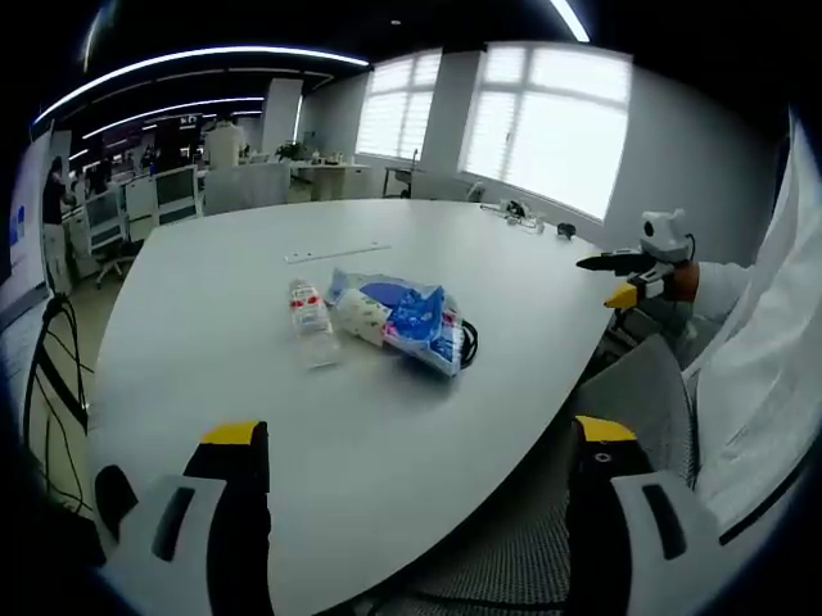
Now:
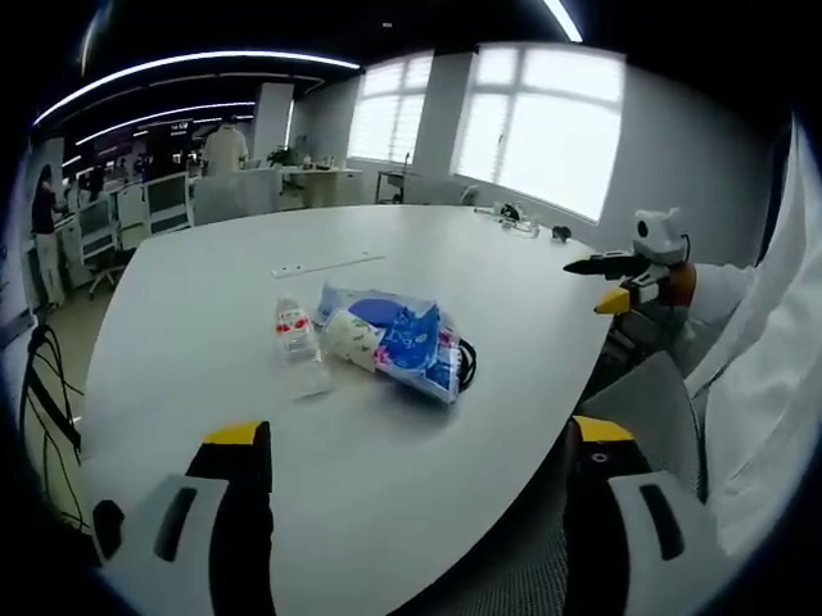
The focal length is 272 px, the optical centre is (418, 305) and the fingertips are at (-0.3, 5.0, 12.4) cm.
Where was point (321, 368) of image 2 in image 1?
[332, 341]
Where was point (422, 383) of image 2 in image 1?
[426, 354]
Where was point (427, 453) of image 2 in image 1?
[429, 424]
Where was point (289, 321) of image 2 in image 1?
[302, 298]
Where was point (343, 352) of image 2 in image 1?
[352, 327]
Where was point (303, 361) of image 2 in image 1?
[315, 333]
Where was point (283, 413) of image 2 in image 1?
[292, 385]
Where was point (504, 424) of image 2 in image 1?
[503, 400]
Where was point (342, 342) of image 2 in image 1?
[352, 318]
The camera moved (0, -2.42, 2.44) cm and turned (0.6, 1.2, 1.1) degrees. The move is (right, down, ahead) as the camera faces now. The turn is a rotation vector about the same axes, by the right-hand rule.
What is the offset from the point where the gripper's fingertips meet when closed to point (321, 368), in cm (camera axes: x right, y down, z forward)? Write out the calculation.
Same point in image 1: (332, 341)
Lens distortion: too large to triangulate
Estimated depth ≈ 30.3 cm
Right of the camera ≈ -11.6 cm
Down from the camera ≈ 7.5 cm
From the fingertips = (right, down, depth) − fingertips = (-11.6, 7.5, 30.3) − (-0.3, 5.0, 12.4) = (-11.3, 2.5, 17.9) cm
Would the fingertips close on that exact spot? no
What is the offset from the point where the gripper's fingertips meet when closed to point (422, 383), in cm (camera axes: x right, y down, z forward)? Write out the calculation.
Same point in image 1: (426, 354)
Lens distortion: too large to triangulate
Estimated depth ≈ 29.0 cm
Right of the camera ≈ 0.4 cm
Down from the camera ≈ 8.5 cm
From the fingertips = (right, down, depth) − fingertips = (0.4, 8.5, 29.0) − (-0.3, 5.0, 12.4) = (0.7, 3.5, 16.6) cm
Would the fingertips close on that exact spot? no
